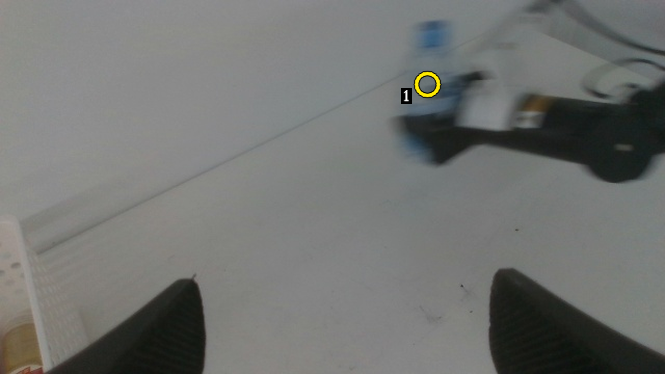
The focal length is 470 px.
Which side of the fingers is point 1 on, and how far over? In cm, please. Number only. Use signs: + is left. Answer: -9.5
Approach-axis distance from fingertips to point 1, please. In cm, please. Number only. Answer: 38.8
